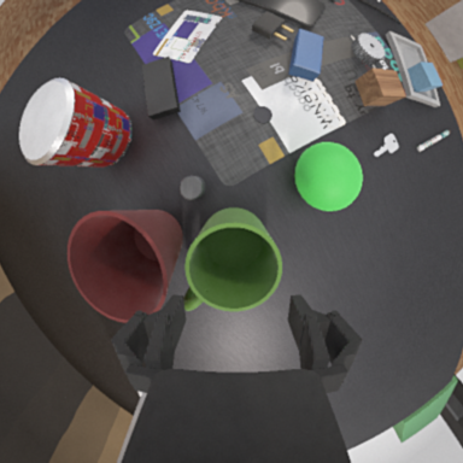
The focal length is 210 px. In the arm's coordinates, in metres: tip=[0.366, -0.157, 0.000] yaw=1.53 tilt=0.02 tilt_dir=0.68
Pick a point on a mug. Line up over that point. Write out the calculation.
Mug: pixel (232, 263)
Where the gripper would land: (235, 260)
Gap right in the picture ≈ -0.005 m
Gap up in the picture ≈ -0.004 m
Picture right, in the arm's axes = (cos(yaw), sin(yaw)) = (cos(1.53), sin(1.53)) = (0.041, 0.999)
Picture up, in the arm's axes = (-sin(yaw), cos(yaw)) = (-0.999, 0.041)
Move = gap right × picture right + gap up × picture up = -0.005 × (0.041, 0.999) + (-0.004) × (-0.999, 0.041) = (0.004, -0.005) m
Goal = tip + move = (0.366, -0.157) + (0.004, -0.005) = (0.370, -0.162) m
Distance to move = √(0.004² + (-0.005)²) = 0.006 m
Lined up before moving (within 0.02 m)? 0.006 < 0.02, so yes
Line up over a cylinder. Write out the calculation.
Cylinder: pixel (192, 187)
Where the gripper would land: (235, 260)
Gap right in the picture ≈ -0.042 m
Gap up in the picture ≈ 0.081 m
Picture right, in the arm's axes = (cos(yaw), sin(yaw)) = (cos(1.53), sin(1.53)) = (0.041, 0.999)
Picture up, in the arm's axes = (-sin(yaw), cos(yaw)) = (-0.999, 0.041)
Move = gap right × picture right + gap up × picture up = -0.042 × (0.041, 0.999) + 0.081 × (-0.999, 0.041) = (-0.083, -0.039) m
Goal = tip + move = (0.366, -0.157) + (-0.083, -0.039) = (0.283, -0.196) m
Distance to move = √((-0.083)² + (-0.039)²) = 0.092 m
Lined up before moving (within 0.02 m)? 0.092 ≥ 0.02, so no
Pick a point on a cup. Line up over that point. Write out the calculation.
Cup: pixel (124, 259)
Where the gripper would land: (235, 260)
Gap right in the picture ≈ -0.120 m
Gap up in the picture ≈ 0.010 m
Picture right, in the arm's axes = (cos(yaw), sin(yaw)) = (cos(1.53), sin(1.53)) = (0.041, 0.999)
Picture up, in the arm's axes = (-sin(yaw), cos(yaw)) = (-0.999, 0.041)
Move = gap right × picture right + gap up × picture up = -0.120 × (0.041, 0.999) + 0.010 × (-0.999, 0.041) = (-0.015, -0.119) m
Goal = tip + move = (0.366, -0.157) + (-0.015, -0.119) = (0.351, -0.276) m
Distance to move = √((-0.015)² + (-0.119)²) = 0.120 m
Lined up before moving (within 0.02 m)? 0.120 ≥ 0.02, so no
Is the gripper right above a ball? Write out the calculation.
Ball: pixel (328, 176)
Where the gripper would land: (235, 260)
Gap right in the picture ≈ 0.075 m
Gap up in the picture ≈ 0.092 m
Picture right, in the arm's axes = (cos(yaw), sin(yaw)) = (cos(1.53), sin(1.53)) = (0.041, 0.999)
Picture up, in the arm's axes = (-sin(yaw), cos(yaw)) = (-0.999, 0.041)
Move = gap right × picture right + gap up × picture up = 0.075 × (0.041, 0.999) + 0.092 × (-0.999, 0.041) = (-0.089, 0.079) m
Goal = tip + move = (0.366, -0.157) + (-0.089, 0.079) = (0.277, -0.078) m
Distance to move = √((-0.089)² + 0.079²) = 0.119 m
Lined up (within 0.02 m)? 0.119 ≥ 0.02, so no
